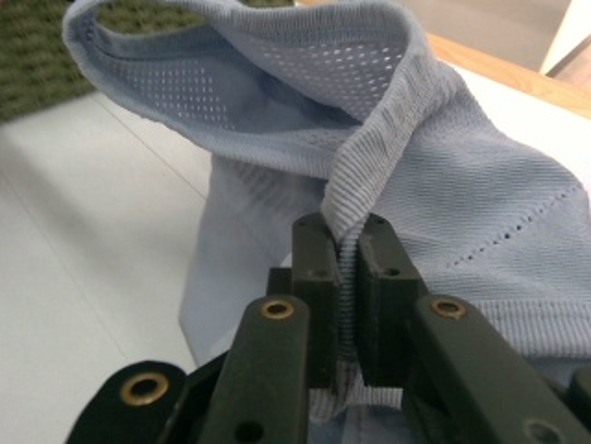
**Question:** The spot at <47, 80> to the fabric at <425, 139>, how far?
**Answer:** Best guess: 32.0 cm.

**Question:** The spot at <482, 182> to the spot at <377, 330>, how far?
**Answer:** Best guess: 8.7 cm.

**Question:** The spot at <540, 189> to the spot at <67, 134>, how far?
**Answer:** Best guess: 32.6 cm.

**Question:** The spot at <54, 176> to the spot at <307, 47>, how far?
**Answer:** Best guess: 22.8 cm.

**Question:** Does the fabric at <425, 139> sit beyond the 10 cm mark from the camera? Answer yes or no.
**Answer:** yes

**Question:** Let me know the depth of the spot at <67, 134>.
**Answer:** 31.8 cm or so.

